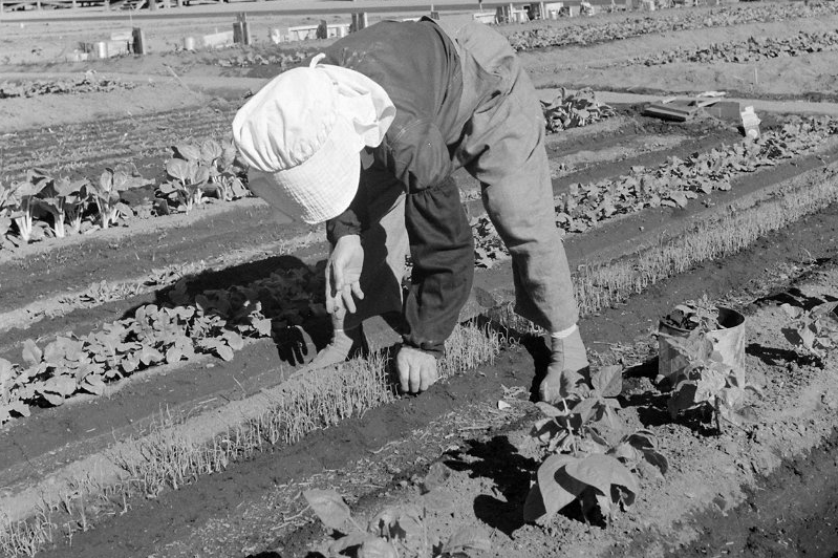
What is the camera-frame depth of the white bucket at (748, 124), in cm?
996.1
